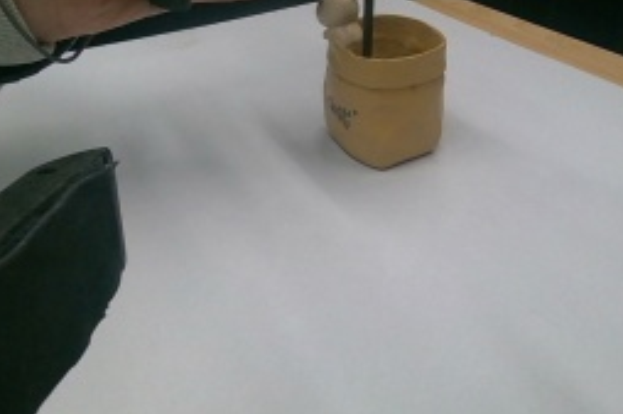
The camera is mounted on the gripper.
Question: How much is the width of the tan pot at [381, 86]?
1: 15 centimeters
2: 7 centimeters
Answer: 2

